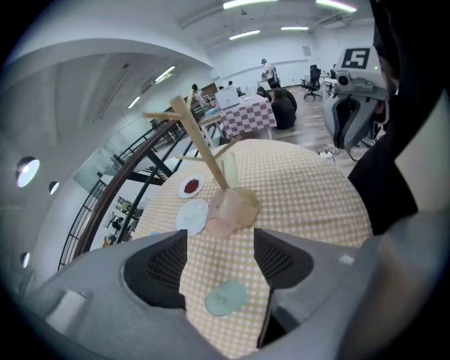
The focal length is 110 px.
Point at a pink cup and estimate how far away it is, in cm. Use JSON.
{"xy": [226, 204], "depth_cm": 22.2}
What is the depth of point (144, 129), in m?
4.912
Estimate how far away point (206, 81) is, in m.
4.208
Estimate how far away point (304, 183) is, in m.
0.315
